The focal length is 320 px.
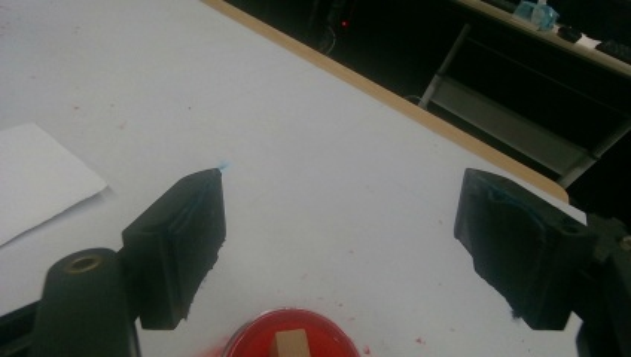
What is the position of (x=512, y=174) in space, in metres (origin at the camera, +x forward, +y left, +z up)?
(0.429, -0.264, 0.005)

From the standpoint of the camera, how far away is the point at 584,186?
1395 mm

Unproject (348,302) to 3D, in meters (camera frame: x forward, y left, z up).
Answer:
(0.218, -0.023, -0.084)

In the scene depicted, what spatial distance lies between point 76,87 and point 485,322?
1.325 feet

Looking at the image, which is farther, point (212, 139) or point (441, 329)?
point (212, 139)

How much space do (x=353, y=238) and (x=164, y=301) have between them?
0.677ft

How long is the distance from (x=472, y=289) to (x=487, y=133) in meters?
1.439

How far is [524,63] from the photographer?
4.265 feet

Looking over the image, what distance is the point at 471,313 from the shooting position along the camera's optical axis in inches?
9.47

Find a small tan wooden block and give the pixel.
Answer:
[290, 345]

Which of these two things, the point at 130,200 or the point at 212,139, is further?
the point at 212,139

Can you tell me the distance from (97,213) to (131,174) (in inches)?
1.62

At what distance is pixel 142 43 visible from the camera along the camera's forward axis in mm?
390

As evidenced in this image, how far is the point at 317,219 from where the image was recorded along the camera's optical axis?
10.43 inches

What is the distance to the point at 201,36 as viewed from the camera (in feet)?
1.479

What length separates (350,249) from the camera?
25.2cm

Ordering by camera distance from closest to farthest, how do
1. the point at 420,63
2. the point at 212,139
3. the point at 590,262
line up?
the point at 590,262 → the point at 212,139 → the point at 420,63

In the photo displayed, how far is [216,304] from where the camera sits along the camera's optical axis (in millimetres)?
192
